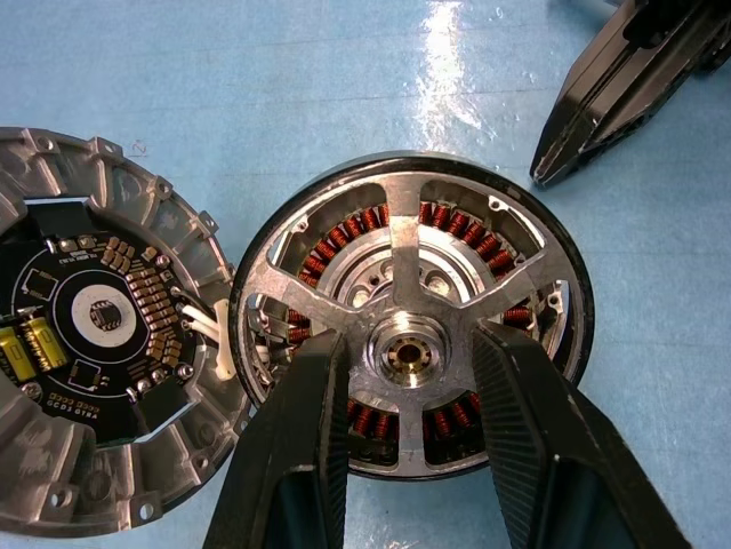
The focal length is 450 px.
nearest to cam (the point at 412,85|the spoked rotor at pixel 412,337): the spoked rotor at pixel 412,337
